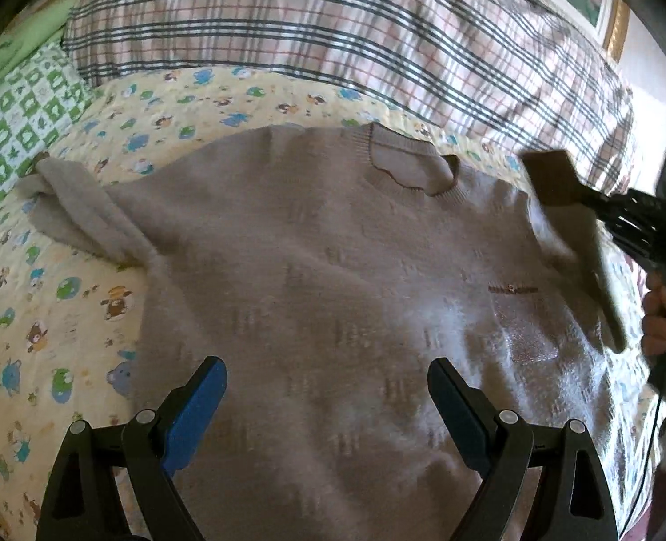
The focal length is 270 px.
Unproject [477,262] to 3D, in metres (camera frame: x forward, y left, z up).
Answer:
(0.262, -0.153, 0.010)

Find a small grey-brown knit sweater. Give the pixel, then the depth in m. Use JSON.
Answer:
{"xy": [332, 270], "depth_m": 0.196}

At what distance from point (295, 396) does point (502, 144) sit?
0.54 m

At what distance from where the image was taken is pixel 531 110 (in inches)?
13.74

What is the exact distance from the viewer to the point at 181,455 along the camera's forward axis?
0.191 feet

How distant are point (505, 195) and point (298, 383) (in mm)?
352

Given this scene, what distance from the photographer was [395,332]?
0.18 m

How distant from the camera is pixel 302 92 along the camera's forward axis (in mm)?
340

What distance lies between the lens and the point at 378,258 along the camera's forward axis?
226 millimetres

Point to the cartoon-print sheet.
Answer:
(65,314)

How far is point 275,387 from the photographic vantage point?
0.14 meters

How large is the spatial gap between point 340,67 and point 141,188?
33.3cm

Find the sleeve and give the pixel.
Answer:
(599,274)

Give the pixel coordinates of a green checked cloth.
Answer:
(17, 119)

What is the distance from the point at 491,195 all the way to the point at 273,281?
312 millimetres

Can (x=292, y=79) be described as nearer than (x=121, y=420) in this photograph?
No

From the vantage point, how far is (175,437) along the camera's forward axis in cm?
5.8

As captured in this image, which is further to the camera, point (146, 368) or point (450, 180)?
point (450, 180)

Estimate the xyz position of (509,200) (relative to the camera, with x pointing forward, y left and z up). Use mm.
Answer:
(314, -243, 99)

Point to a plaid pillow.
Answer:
[376, 43]

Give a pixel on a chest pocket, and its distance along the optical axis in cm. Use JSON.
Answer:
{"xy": [528, 336], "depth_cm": 21.3}

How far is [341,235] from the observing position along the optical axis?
229 mm

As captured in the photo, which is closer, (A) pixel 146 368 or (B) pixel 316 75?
(A) pixel 146 368
